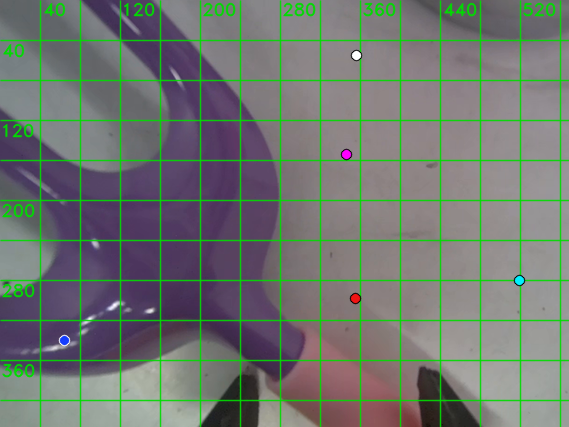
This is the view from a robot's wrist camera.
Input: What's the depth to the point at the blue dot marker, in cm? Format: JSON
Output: {"value_cm": 7.4}
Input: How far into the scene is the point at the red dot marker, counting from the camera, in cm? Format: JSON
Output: {"value_cm": 9.7}
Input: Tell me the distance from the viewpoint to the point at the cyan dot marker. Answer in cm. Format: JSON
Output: {"value_cm": 10.2}
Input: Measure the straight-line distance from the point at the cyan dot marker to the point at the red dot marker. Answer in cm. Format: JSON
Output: {"value_cm": 6.1}
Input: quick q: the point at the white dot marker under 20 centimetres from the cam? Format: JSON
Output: {"value": true}
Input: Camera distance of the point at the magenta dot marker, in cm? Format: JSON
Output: {"value_cm": 8.7}
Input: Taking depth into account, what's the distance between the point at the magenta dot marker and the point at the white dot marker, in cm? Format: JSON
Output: {"value_cm": 2.5}
